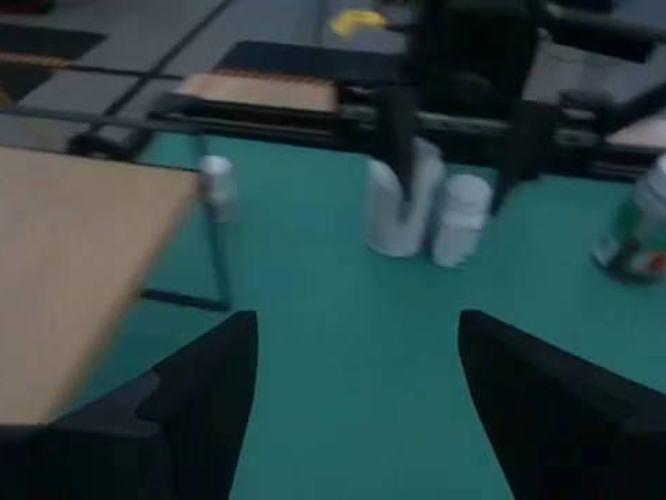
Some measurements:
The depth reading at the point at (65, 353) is 22.3 cm.
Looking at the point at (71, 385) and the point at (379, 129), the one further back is the point at (379, 129).
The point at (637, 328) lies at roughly 40.7 cm from the camera.
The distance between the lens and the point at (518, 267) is 45.3 cm.
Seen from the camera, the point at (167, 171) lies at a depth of 32.4 cm.
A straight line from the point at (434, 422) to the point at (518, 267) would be 19.0 cm long.
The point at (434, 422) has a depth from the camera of 34.7 cm.
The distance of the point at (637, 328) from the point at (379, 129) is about 30.1 cm.
